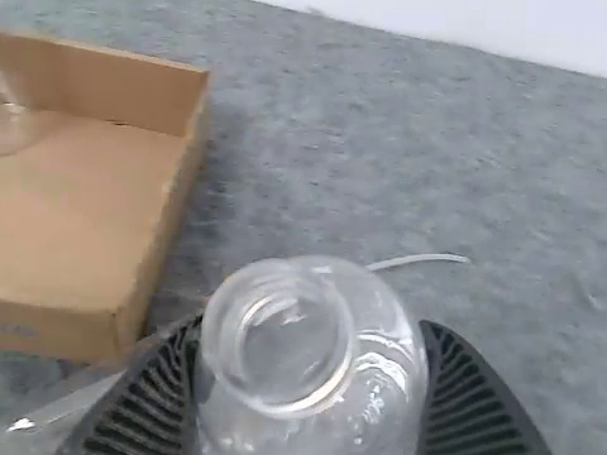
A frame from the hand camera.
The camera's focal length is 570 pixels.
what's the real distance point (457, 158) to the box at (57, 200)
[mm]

roughly 226 mm

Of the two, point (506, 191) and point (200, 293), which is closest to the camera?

point (200, 293)

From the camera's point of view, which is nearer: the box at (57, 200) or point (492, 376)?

point (492, 376)

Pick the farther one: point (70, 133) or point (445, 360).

point (70, 133)

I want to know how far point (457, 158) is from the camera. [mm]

roughly 343 mm

